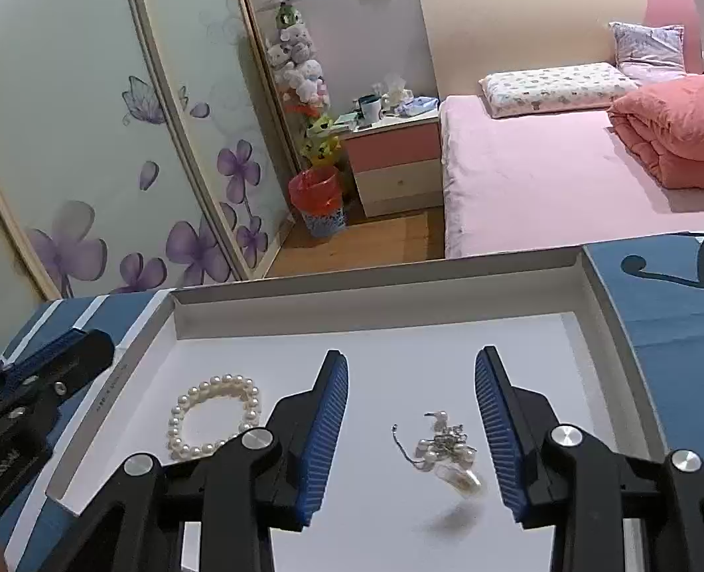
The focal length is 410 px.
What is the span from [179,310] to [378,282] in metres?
0.18

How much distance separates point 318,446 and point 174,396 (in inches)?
9.08

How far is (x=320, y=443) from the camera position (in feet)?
0.30

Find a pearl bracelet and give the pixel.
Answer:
(214, 417)

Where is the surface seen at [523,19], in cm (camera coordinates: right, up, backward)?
(77.9, 126.8, -151.7)

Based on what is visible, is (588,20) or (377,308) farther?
(588,20)

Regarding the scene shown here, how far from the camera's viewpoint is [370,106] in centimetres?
181.8

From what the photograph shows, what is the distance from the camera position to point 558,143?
115.0 centimetres

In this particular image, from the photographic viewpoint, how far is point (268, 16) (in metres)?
1.74

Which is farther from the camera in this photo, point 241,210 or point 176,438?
point 241,210

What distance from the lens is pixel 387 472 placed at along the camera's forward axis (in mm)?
188

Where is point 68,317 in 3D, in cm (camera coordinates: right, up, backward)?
(-38.0, -4.8, -44.9)

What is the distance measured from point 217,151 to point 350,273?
60.44 inches

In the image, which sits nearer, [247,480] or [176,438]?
[247,480]

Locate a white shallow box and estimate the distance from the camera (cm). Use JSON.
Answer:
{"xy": [592, 306], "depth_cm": 21.2}

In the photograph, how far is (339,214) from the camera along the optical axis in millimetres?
1979

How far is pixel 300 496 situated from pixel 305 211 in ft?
6.33

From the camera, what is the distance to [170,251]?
1.35m

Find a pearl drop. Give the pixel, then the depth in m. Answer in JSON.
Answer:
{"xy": [446, 450], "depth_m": 0.187}

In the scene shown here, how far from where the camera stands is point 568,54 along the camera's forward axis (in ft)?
5.06
